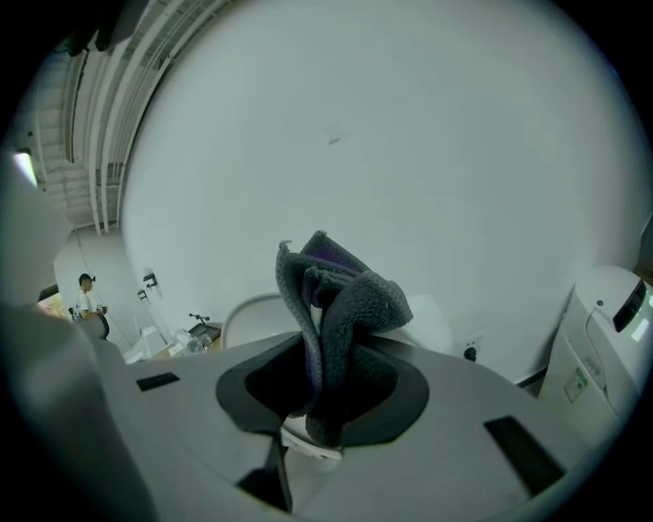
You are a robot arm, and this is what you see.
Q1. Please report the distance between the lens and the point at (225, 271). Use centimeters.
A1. 47.3 cm.

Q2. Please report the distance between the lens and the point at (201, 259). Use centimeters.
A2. 50.6 cm.

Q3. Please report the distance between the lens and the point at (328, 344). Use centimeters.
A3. 8.5 cm.

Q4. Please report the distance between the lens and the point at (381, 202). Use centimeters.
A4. 29.2 cm.

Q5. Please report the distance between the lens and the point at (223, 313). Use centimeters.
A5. 53.6 cm.

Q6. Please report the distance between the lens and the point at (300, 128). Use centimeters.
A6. 29.8 cm.

